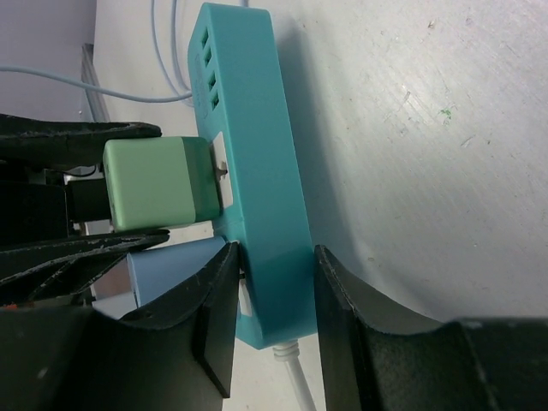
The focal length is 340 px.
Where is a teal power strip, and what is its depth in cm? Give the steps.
Position in the image: (241, 106)
Edge pixels: (222, 177), (296, 164)
Span in the image = √((296 − 222)² + (177 − 164)²) = 75 px
Physical span ≈ 3.3 cm
Depth = focal length × physical span ÷ span in the image = 340 × 3.3 ÷ 75 = 15.0 cm
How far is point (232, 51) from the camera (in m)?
0.146
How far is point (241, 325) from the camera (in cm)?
15.2
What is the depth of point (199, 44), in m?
0.159
